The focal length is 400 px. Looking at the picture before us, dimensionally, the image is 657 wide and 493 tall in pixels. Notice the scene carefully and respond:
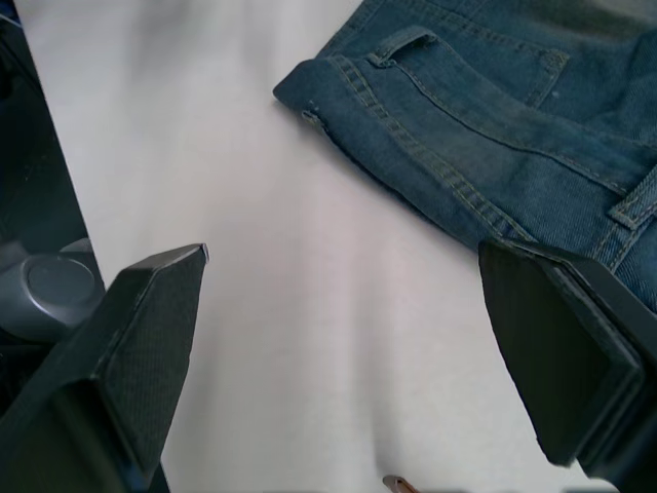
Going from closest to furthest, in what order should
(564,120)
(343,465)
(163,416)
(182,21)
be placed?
(163,416)
(343,465)
(564,120)
(182,21)

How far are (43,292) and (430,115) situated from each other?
1.303ft

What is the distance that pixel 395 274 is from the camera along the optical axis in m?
0.225

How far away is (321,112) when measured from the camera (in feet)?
0.874

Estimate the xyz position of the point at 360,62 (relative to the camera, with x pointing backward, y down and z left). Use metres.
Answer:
(-0.282, -0.125, -0.025)

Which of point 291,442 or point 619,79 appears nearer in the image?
point 291,442

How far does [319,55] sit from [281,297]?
0.191m

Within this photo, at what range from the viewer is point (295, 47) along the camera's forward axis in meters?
0.321

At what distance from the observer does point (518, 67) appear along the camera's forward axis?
27.4cm

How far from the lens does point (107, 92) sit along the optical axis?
0.319 m

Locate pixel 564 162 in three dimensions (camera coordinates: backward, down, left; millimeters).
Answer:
(-221, -43, -132)

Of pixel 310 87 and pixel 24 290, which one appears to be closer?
pixel 310 87

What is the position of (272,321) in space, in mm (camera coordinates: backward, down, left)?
(-220, 44, 28)

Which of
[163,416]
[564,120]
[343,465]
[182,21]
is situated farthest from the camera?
[182,21]

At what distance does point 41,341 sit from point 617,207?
497mm

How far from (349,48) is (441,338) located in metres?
0.218

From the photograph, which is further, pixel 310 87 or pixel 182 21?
pixel 182 21

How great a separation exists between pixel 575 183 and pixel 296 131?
0.569 ft

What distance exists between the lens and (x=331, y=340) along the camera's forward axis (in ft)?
0.697

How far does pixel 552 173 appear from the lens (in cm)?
21.8

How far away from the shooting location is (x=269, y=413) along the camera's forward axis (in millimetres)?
199

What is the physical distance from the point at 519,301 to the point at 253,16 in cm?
35.0

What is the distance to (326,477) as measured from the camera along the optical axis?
18.4cm
